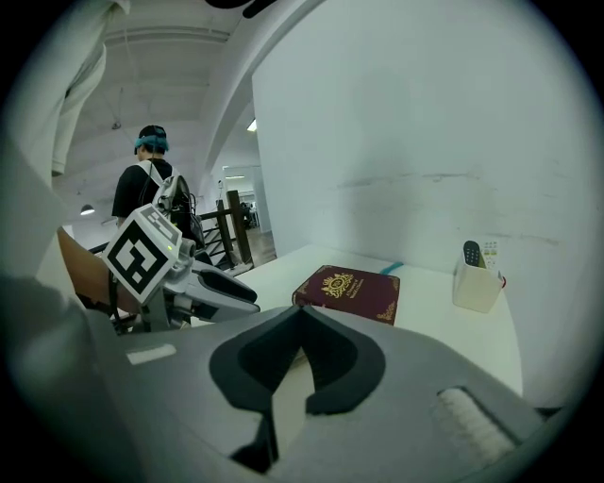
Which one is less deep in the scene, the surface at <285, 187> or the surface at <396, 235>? the surface at <396, 235>
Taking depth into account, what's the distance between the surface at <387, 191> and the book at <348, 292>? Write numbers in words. three hundred thirty-nine millimetres
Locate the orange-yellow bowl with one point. not found
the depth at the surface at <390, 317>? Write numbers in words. two hundred four millimetres
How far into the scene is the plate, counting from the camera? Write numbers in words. not found
